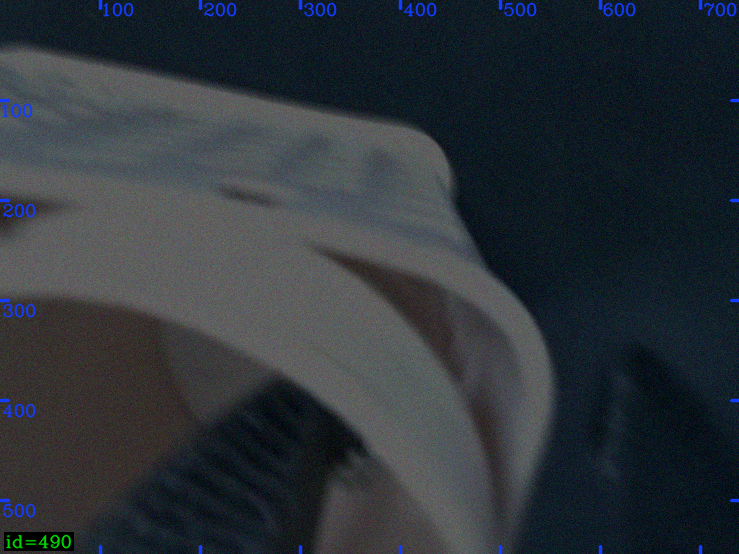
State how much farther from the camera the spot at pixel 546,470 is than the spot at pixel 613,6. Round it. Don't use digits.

Four centimetres

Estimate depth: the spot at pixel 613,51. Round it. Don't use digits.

Twenty-four centimetres

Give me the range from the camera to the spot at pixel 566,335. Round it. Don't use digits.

Twenty-seven centimetres

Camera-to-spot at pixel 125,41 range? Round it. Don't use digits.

Twenty-four centimetres

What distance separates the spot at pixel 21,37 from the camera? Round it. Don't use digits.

Twenty-four centimetres

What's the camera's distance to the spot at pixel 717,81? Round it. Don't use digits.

Twenty-five centimetres

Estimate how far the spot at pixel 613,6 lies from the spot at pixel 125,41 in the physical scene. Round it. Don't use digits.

Fifteen centimetres

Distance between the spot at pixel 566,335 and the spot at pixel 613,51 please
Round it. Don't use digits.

Nine centimetres

